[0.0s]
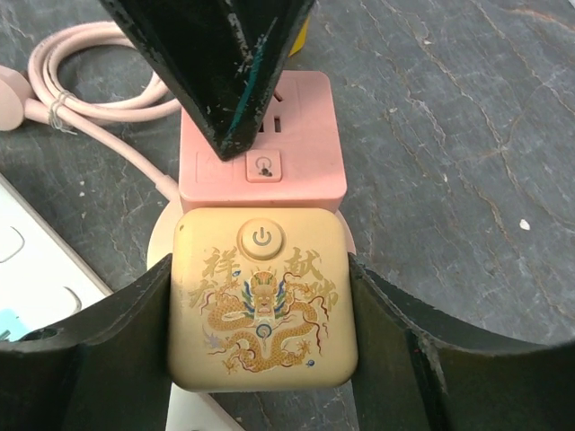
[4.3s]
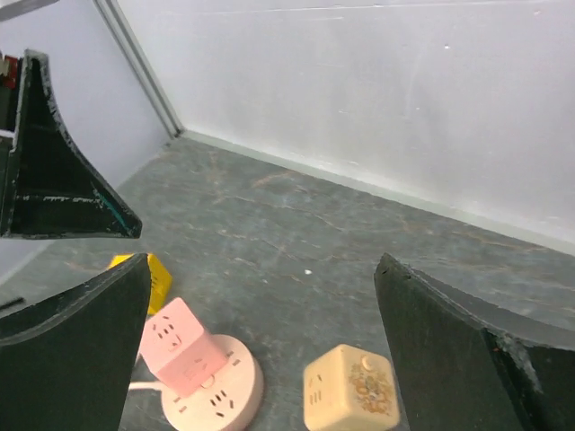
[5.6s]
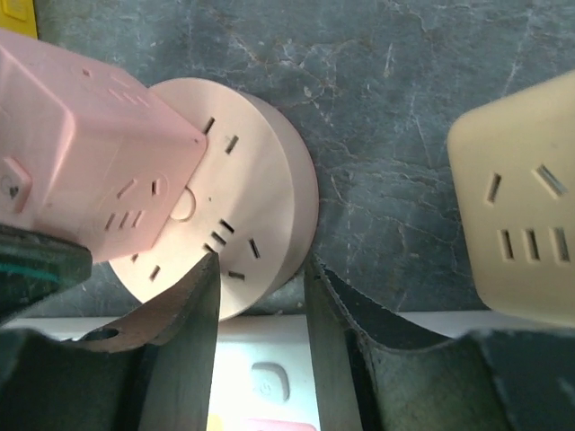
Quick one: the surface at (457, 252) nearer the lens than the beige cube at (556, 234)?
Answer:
no
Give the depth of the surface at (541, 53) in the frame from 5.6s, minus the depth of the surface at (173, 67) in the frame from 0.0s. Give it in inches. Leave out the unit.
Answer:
1.2
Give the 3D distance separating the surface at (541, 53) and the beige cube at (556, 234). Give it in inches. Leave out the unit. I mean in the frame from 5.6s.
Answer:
3.1
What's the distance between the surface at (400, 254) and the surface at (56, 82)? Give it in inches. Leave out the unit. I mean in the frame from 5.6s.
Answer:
5.2
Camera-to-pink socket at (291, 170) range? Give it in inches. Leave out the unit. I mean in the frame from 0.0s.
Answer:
5.4
